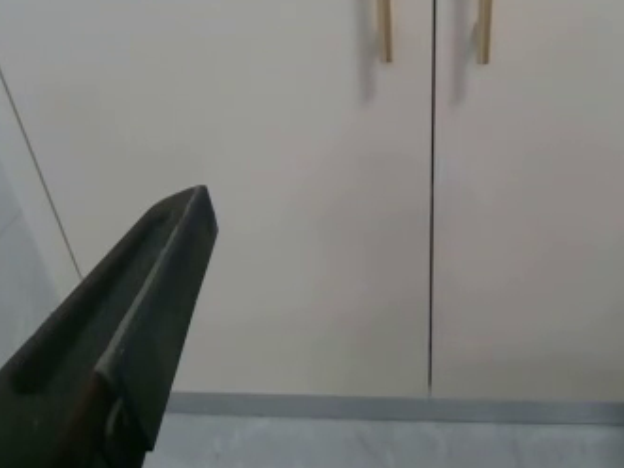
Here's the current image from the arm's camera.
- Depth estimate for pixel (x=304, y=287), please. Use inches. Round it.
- Roughly 27 in.
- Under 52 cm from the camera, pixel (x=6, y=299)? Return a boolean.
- false
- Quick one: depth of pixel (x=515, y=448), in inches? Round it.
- Around 32 in.
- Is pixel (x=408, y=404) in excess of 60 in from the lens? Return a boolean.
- false
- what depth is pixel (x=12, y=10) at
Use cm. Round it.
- Around 56 cm.
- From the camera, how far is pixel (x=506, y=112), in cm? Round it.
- Somewhere near 54 cm.
